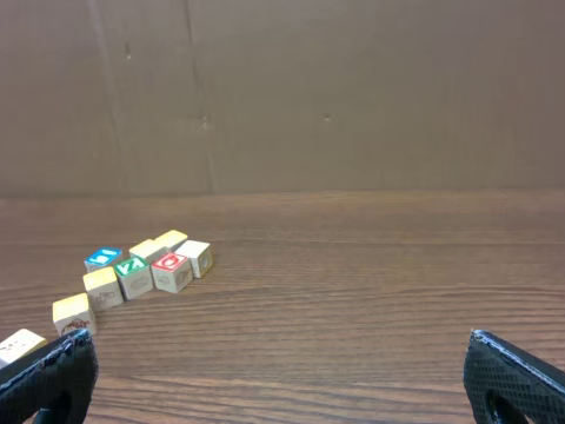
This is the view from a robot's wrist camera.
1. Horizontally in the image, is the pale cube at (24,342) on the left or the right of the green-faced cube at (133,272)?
left
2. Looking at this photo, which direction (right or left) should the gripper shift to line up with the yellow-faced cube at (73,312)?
left
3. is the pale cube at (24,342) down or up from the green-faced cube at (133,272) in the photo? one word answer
down
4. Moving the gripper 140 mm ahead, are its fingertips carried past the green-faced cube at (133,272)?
no
